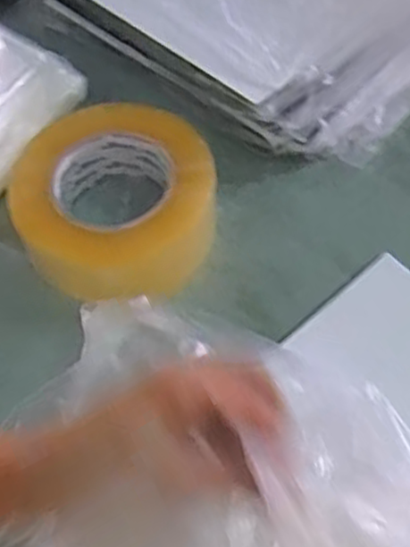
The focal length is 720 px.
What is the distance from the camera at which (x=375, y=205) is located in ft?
1.69

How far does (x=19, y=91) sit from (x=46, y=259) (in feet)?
0.48

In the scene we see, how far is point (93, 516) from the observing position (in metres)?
0.38

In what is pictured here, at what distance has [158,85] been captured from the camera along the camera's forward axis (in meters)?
0.56

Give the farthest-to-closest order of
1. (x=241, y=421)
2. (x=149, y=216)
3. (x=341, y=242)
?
1. (x=341, y=242)
2. (x=149, y=216)
3. (x=241, y=421)

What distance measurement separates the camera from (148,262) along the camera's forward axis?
0.47m

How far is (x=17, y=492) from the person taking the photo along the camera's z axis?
31.9cm

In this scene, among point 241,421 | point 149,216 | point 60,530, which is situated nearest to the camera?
point 241,421

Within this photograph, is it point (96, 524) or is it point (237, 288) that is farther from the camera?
point (237, 288)

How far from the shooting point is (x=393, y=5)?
21.31 inches

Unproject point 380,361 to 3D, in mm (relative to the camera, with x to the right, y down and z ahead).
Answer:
(99, 49, 404)

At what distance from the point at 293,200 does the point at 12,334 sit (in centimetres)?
21.7

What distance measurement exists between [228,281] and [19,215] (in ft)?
0.47

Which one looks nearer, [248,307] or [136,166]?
[248,307]

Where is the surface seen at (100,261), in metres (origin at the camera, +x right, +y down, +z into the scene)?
(-0.067, -0.008, 0.463)

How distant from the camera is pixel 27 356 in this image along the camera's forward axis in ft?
1.54

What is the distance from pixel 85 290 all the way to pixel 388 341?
0.641 ft

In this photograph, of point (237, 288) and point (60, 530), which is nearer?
point (60, 530)

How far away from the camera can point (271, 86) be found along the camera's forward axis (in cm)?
50.6

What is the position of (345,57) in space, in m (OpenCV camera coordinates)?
(0.105, -0.161, 0.520)

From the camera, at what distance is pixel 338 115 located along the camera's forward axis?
0.52 meters

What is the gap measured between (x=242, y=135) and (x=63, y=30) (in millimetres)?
207

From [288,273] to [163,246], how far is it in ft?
0.30
